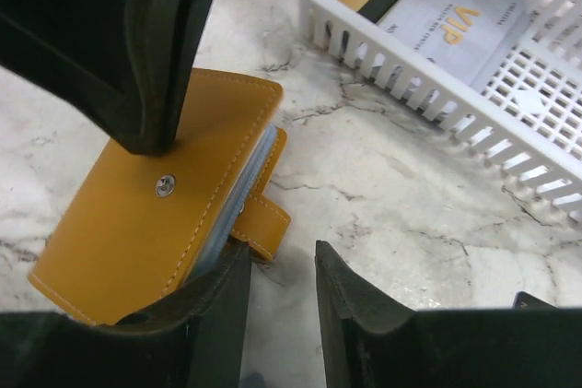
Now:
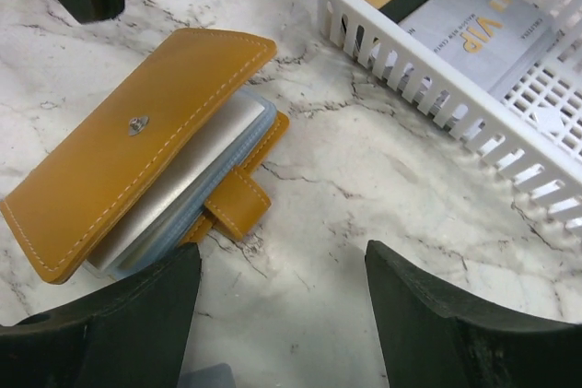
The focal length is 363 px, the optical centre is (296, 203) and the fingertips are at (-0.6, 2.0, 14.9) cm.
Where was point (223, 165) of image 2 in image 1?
[239, 195]
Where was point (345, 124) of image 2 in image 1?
[339, 127]
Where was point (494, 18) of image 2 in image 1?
[471, 6]
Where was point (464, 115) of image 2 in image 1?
[454, 110]
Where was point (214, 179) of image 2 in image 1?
[234, 210]
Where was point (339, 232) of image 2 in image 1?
[346, 235]
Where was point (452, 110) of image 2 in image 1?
[442, 105]
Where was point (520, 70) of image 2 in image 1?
[500, 56]
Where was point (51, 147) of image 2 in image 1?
[53, 186]
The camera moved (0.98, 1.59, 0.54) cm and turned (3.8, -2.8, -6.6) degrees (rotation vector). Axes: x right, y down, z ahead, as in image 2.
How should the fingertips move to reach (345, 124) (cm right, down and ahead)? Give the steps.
Match in image 1: (339, 127)
Lens distortion: small
Without the rotation = (339, 127) rotated by (-3.8, 2.8, 6.6) degrees = (364, 158)
Disparity in y = 158 − 124 = 34 px
Pixels from centre = 158 − 203 = -45 px
Depth = (focal length × move down − pixels from centre × move ahead) ÷ disparity = (363 × 1.59 − (-45) × 0.54) ÷ 34 = (577.17 − (-24.3)) ÷ 34 = 601.47 ÷ 34 = 17.7 cm
Right of the camera = (x − centre x) × depth ÷ focal length = (345 − 296) × 17.7 ÷ 363 = 2.4 cm
Down from the camera = (y − centre y) × depth ÷ focal length = (124 − 203) × 17.7 ÷ 363 = -3.9 cm
From the fingertips = (right, down, depth) − fingertips = (2.4, -3.9, 17.7) − (-0.6, 2.0, 14.9) = (3.0, -5.9, 2.8) cm
Between the fingers? no
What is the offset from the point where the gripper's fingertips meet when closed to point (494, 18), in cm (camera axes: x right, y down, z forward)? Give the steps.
Match in image 1: (471, 6)
Lens distortion: small
Without the rotation = (471, 6) rotated by (-3.8, 2.8, 6.6) degrees = (508, 53)
Disparity in y = 53 − 18 = 35 px
Pixels from centre = 53 − 203 = -150 px
Depth = (focal length × move down − pixels from centre × move ahead) ÷ disparity = (363 × 1.59 − (-150) × 0.54) ÷ 35 = (577.17 − (-81)) ÷ 35 = 658.17 ÷ 35 = 18.8 cm
Right of the camera ≈ 10.5 cm
Down from the camera ≈ -9.7 cm
From the fingertips = (right, down, depth) − fingertips = (10.5, -9.7, 18.8) − (-0.6, 2.0, 14.9) = (11.1, -11.7, 3.9) cm
Between the fingers? no
